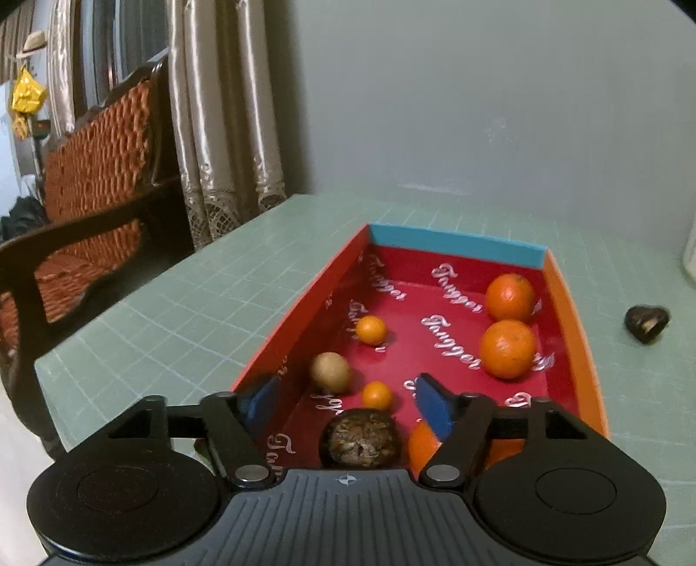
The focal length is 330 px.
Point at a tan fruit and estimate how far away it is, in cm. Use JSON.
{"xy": [331, 372], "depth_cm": 19.1}
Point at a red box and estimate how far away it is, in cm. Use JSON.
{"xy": [574, 331], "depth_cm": 16.1}
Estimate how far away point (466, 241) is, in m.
0.265
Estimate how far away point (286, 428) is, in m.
0.181
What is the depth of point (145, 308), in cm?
30.0
